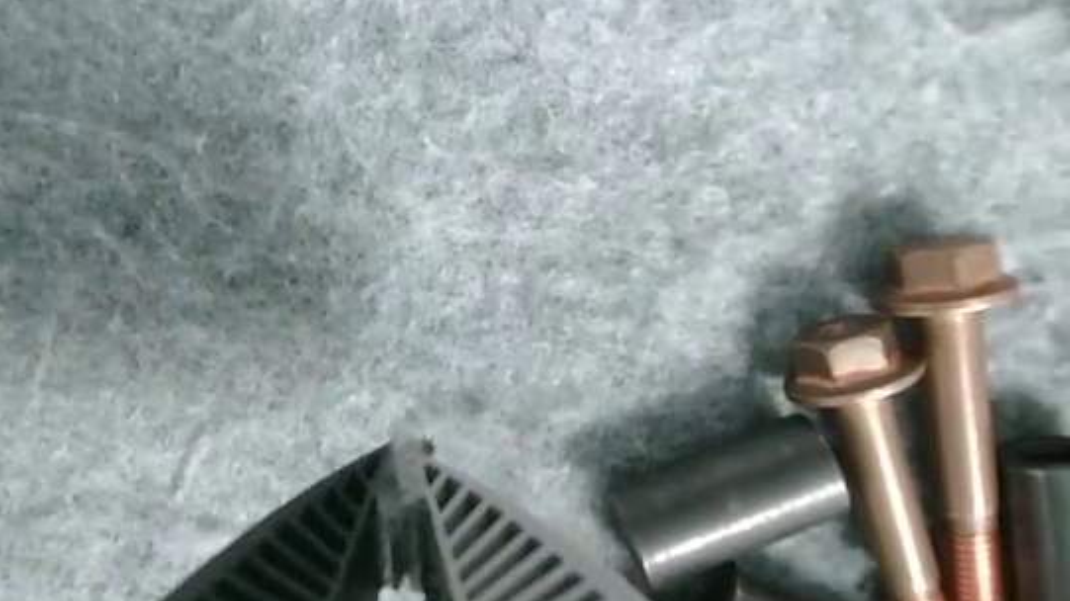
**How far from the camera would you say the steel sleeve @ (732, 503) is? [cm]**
13.9

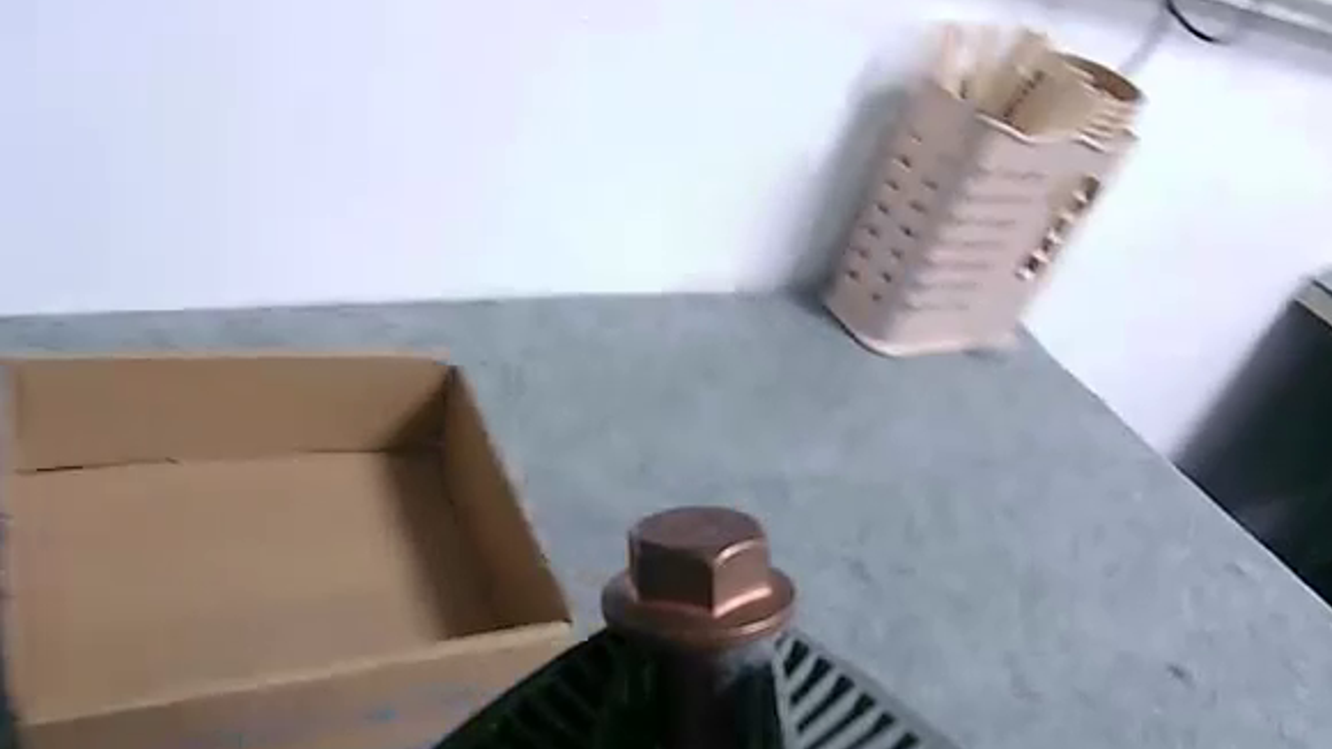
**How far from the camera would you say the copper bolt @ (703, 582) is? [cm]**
11.7

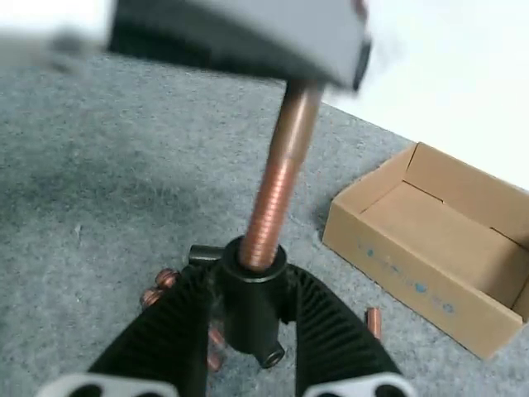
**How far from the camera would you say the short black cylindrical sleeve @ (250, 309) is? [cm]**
11.1

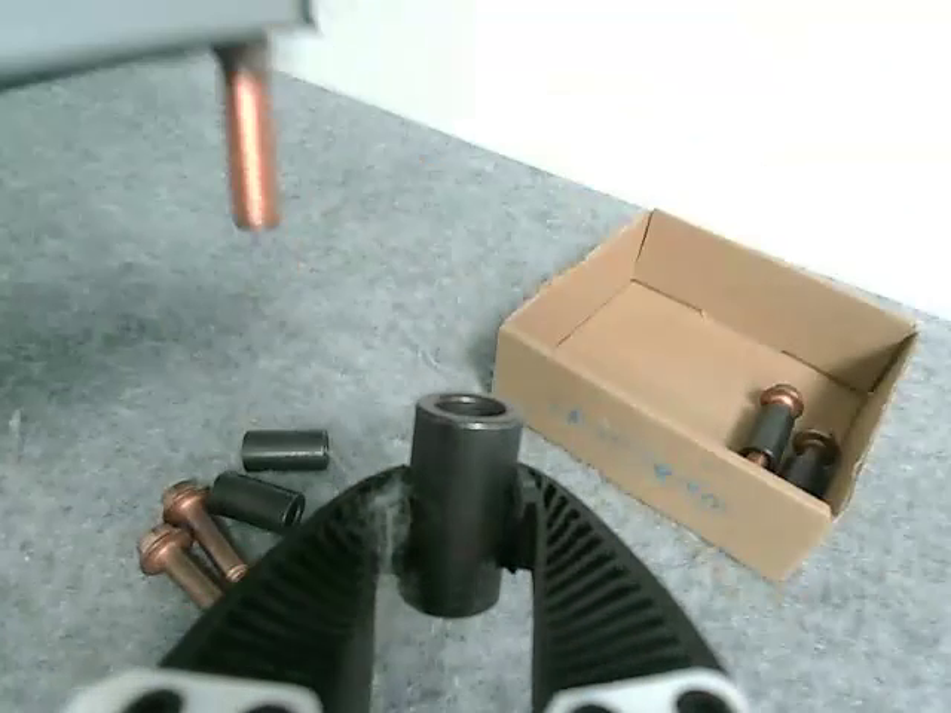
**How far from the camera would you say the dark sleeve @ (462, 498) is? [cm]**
11.0

